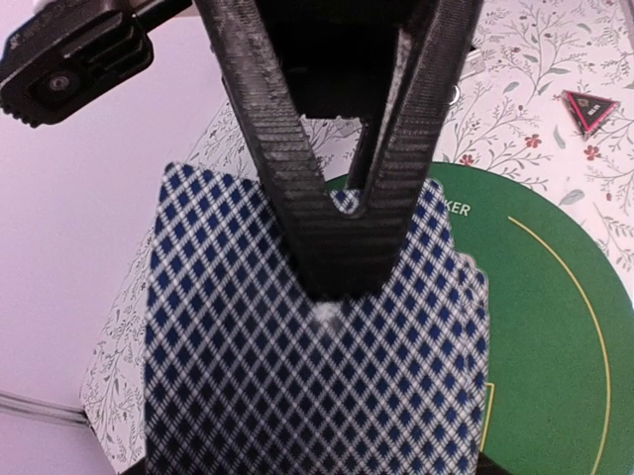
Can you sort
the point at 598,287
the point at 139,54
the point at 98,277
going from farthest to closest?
the point at 98,277 > the point at 598,287 > the point at 139,54

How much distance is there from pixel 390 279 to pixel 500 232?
24.9 centimetres

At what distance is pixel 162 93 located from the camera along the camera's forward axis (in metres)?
0.557

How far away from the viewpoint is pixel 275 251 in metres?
0.062

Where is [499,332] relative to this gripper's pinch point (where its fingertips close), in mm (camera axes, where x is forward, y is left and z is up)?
(136, -145, -26)

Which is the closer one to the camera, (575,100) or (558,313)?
(558,313)

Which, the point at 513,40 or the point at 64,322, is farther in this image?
the point at 64,322

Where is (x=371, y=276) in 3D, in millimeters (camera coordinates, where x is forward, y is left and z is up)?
(60, -10, -8)

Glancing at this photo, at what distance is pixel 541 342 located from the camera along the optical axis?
0.683ft

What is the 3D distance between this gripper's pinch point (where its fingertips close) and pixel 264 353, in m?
0.049

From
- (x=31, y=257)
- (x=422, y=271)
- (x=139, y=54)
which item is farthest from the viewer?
(x=31, y=257)

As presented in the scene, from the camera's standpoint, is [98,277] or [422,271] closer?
[422,271]

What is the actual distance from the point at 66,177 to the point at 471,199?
59.0 cm

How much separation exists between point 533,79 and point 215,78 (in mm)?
581

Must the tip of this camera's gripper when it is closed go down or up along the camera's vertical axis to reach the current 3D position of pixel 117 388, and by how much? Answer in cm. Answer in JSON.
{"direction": "down", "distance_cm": 20.6}

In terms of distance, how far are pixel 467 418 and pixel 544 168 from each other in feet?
0.965

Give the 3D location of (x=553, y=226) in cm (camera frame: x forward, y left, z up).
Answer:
(23.7, -20.2, 0.6)

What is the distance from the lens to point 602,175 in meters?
0.225

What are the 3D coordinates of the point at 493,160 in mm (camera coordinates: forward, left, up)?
(294, -176, 71)

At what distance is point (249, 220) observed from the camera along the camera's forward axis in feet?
0.205

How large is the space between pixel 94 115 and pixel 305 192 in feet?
1.941

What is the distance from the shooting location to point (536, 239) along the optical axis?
0.242 metres

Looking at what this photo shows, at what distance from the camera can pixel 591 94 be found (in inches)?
10.03

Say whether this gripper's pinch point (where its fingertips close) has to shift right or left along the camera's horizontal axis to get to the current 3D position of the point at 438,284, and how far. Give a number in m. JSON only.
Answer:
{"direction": "right", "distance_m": 0.024}

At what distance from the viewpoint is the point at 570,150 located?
0.252 metres

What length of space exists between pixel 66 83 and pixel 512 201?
318 millimetres

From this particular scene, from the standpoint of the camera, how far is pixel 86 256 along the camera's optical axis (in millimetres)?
514
